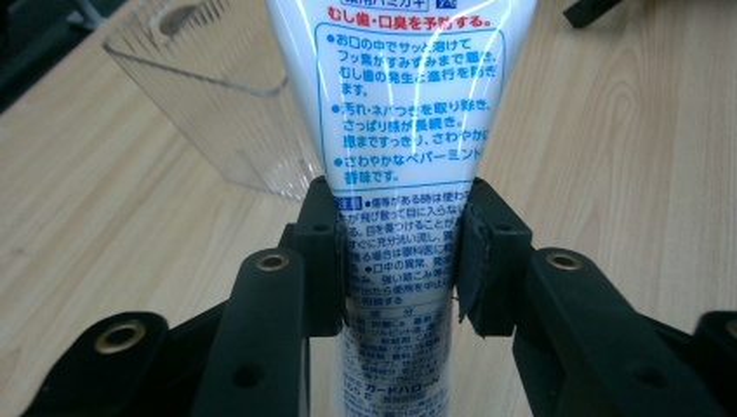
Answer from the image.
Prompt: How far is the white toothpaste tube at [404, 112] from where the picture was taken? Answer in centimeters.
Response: 8.2 cm

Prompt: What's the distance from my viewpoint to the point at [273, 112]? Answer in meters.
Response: 0.173 m

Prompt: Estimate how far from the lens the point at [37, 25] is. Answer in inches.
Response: 59.2 in

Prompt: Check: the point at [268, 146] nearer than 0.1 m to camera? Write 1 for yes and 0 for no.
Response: 0

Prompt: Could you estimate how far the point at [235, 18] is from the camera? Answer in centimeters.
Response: 25.0 cm

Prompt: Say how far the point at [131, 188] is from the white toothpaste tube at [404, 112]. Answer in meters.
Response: 0.268 m

